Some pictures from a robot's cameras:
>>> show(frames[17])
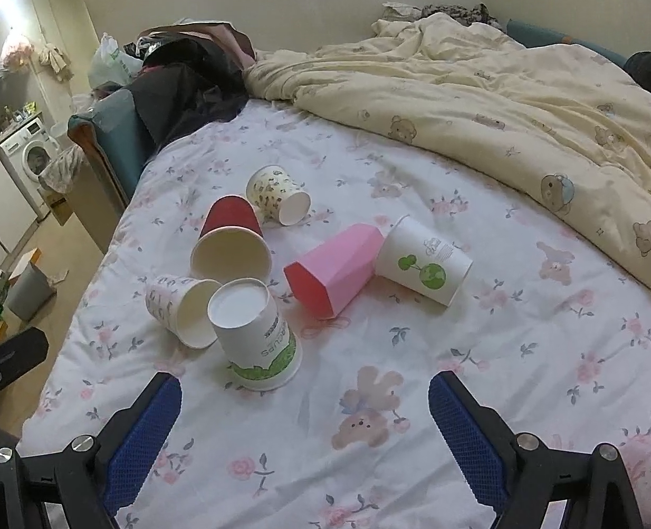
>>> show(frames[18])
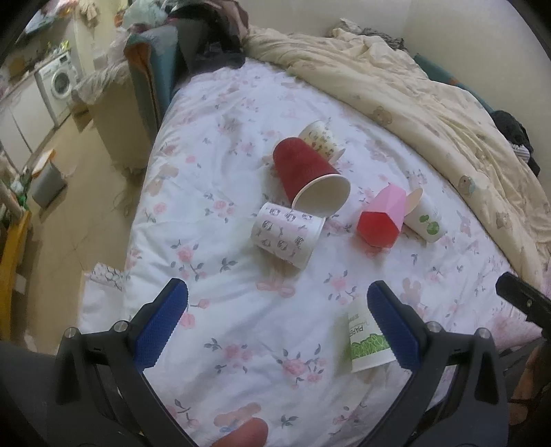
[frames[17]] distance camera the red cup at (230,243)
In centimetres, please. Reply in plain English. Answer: The distance from the camera to the red cup at (230,243) is 32.3 cm.
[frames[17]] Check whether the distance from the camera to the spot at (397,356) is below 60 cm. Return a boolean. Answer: true
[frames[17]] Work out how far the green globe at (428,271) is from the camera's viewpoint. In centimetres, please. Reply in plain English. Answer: Seen from the camera, the green globe at (428,271) lies at a depth of 28.9 cm.
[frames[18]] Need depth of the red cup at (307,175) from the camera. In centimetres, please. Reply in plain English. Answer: Along the camera's viewing axis, the red cup at (307,175) is 25.4 cm out.
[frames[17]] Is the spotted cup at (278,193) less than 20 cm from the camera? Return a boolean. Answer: false
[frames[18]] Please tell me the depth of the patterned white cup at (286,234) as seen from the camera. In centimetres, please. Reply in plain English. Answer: As far as I can tell, the patterned white cup at (286,234) is 22.4 cm from the camera.
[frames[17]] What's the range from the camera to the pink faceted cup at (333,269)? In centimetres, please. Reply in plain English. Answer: The pink faceted cup at (333,269) lies at roughly 28.9 cm from the camera.
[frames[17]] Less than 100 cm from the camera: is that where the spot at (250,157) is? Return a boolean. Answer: true
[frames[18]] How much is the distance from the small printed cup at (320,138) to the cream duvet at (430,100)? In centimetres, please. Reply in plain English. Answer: The distance of the small printed cup at (320,138) from the cream duvet at (430,100) is about 69.6 cm.
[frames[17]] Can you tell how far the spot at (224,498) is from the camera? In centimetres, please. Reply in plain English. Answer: From where the picture was taken, the spot at (224,498) is about 19.2 cm away.
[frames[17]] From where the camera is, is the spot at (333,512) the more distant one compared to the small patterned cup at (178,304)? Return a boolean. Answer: false
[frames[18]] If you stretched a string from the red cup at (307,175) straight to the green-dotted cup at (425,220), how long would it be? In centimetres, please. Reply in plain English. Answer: The 3D distance between the red cup at (307,175) and the green-dotted cup at (425,220) comes to 21.4 cm.
